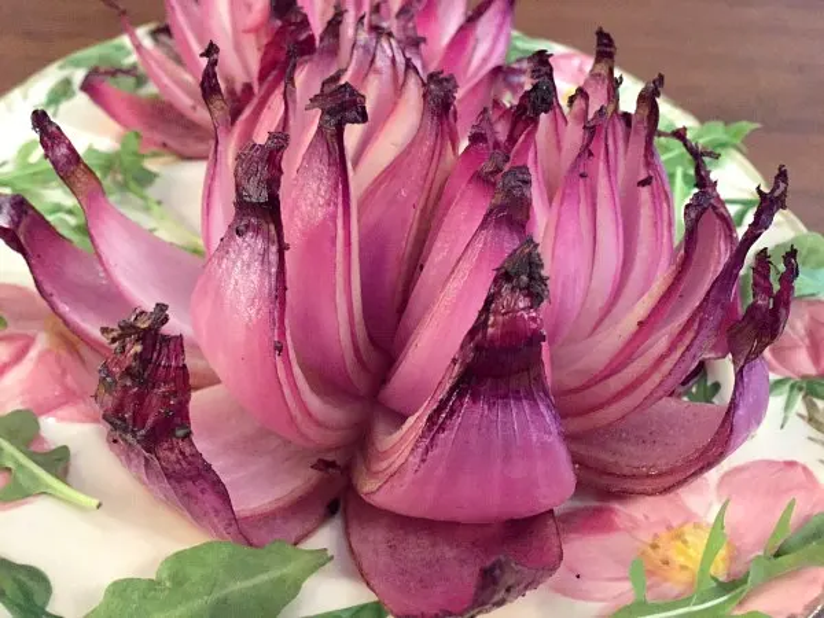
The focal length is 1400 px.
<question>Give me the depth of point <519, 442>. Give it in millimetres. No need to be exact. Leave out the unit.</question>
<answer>271</answer>
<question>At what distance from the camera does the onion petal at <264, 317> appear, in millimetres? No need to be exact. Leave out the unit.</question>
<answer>283</answer>
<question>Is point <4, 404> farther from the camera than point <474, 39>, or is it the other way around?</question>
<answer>point <474, 39></answer>
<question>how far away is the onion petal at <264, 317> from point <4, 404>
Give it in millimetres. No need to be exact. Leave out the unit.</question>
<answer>77</answer>
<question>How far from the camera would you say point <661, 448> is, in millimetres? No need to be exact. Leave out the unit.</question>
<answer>313</answer>
